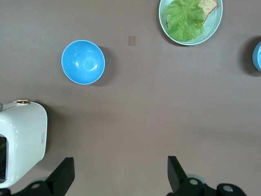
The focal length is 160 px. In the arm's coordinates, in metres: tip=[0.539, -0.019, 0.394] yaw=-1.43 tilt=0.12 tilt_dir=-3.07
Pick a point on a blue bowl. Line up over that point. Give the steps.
Blue bowl: pixel (83, 62)
Spot straight below the gripper: (129, 93)
Offset right in the image ≈ -0.154 m
Offset up in the image ≈ 0.110 m
Image right, in the arm's axes = (cos(yaw), sin(yaw)) = (cos(-1.43), sin(-1.43)) = (0.140, -0.990)
Image up, in the arm's axes = (-sin(yaw), cos(yaw)) = (0.990, 0.140)
Move = offset right × image right + offset up × image up = -0.154 × (0.140, -0.990) + 0.110 × (0.990, 0.140) = (0.087, 0.168) m
Goal = tip + move = (0.539, -0.019) + (0.087, 0.168) = (0.626, 0.149) m
Length of the move = √(0.087² + 0.168²) = 0.189 m
Lined up before moving (within 0.02 m)? 0.189 ≥ 0.02, so no
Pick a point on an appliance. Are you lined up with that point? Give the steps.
Appliance: pixel (22, 139)
Spot straight below the gripper: (129, 93)
Offset right in the image ≈ -0.303 m
Offset up in the image ≈ -0.101 m
Image right, in the arm's axes = (cos(yaw), sin(yaw)) = (cos(-1.43), sin(-1.43)) = (0.140, -0.990)
Image up, in the arm's axes = (-sin(yaw), cos(yaw)) = (0.990, 0.140)
Move = offset right × image right + offset up × image up = -0.303 × (0.140, -0.990) + (-0.101) × (0.990, 0.140) = (-0.142, 0.286) m
Goal = tip + move = (0.539, -0.019) + (-0.142, 0.286) = (0.397, 0.267) m
Length of the move = √((-0.142)² + 0.286²) = 0.319 m
Lined up (within 0.02 m)? 0.319 ≥ 0.02, so no
